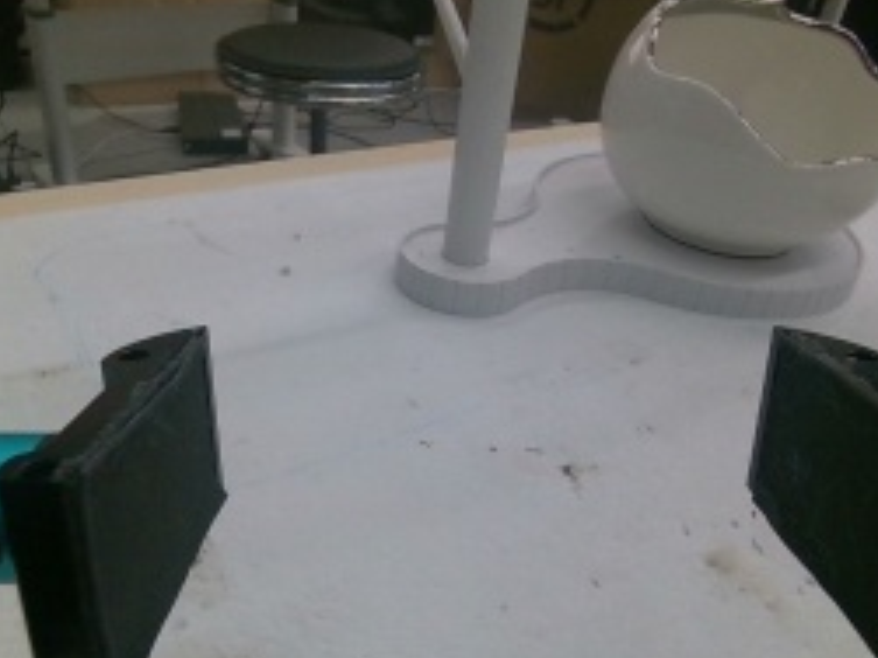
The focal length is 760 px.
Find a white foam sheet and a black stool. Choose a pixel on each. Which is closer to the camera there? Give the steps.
White foam sheet: pixel (498, 603), depth: about 19.9 cm
Black stool: pixel (309, 64), depth: about 108.4 cm
Depths: 19.9 < 108.4
Closer to the camera: white foam sheet
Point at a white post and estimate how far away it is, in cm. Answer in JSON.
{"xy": [487, 1], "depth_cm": 27.1}
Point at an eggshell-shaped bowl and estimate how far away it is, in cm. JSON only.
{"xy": [725, 106], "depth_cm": 30.2}
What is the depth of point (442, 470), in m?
0.24
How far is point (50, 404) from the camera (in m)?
0.25
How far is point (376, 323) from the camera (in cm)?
30.5
